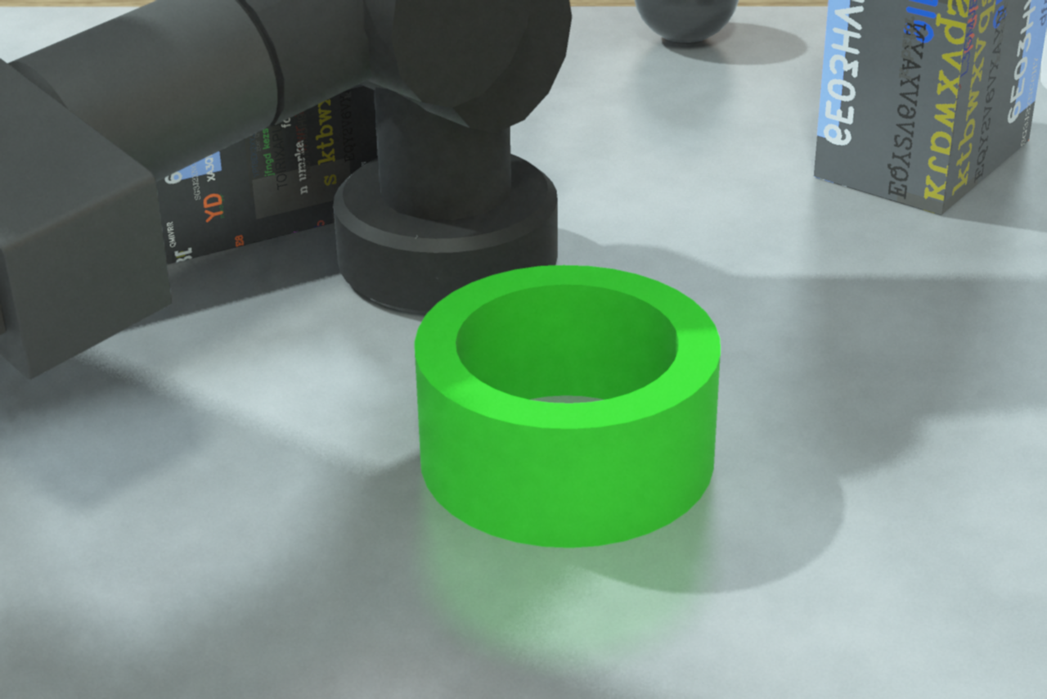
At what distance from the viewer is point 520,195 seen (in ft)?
2.355

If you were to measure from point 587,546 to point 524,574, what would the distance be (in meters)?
0.025

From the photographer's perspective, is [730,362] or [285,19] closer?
[285,19]

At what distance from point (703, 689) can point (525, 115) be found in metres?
0.256

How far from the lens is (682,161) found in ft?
2.692

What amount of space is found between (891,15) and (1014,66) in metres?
0.078

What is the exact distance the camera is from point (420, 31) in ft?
1.976

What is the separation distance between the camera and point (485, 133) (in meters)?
0.688

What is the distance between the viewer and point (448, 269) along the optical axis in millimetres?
691

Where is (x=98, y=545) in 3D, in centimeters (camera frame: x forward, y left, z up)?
(58.5, 14.1, -6.5)

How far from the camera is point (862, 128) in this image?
30.59 inches

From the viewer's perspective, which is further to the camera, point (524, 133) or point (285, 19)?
point (524, 133)

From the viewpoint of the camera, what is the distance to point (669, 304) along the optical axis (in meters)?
0.618

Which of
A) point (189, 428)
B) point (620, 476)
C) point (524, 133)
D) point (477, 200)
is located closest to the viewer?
point (620, 476)

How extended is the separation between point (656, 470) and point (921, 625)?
0.317 feet

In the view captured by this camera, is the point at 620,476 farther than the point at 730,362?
No

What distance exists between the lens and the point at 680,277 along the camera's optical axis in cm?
72.9

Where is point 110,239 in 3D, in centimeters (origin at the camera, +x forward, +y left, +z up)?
(50.7, 11.9, 3.2)

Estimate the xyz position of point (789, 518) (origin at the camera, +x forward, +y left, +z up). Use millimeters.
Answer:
(592, -90, -57)

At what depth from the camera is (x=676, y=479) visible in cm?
58.3

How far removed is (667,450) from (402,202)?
18.5 cm

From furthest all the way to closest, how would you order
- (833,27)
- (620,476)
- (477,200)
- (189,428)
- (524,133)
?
(524,133)
(833,27)
(477,200)
(189,428)
(620,476)

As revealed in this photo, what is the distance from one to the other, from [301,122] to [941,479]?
1.004ft
